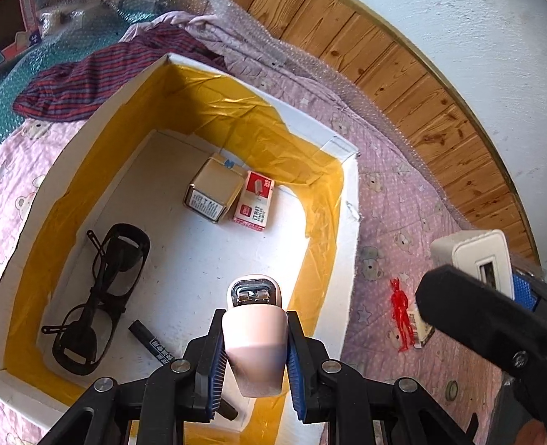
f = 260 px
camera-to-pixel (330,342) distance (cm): 16.1
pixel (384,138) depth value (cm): 54.5
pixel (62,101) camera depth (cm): 22.6
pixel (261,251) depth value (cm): 29.3
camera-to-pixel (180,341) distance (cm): 21.4
